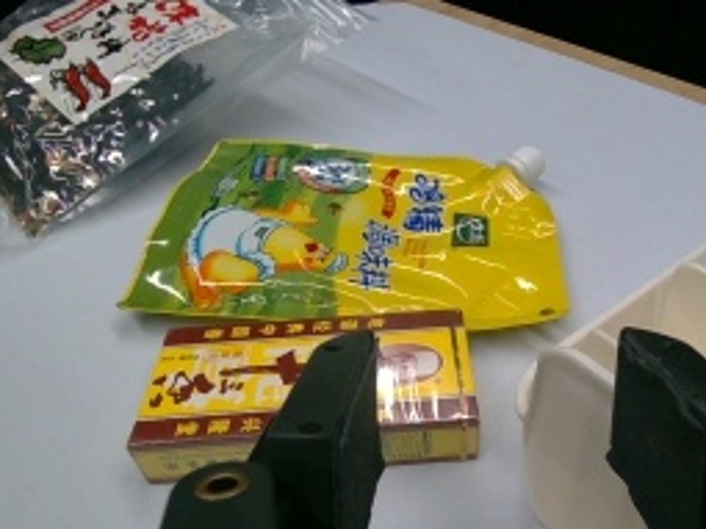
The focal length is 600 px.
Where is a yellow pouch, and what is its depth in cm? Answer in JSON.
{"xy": [305, 231], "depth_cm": 29.7}
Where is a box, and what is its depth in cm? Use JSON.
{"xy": [228, 369], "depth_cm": 22.6}
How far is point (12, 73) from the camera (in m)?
0.37
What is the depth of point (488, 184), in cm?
34.0
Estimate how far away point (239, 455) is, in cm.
20.8
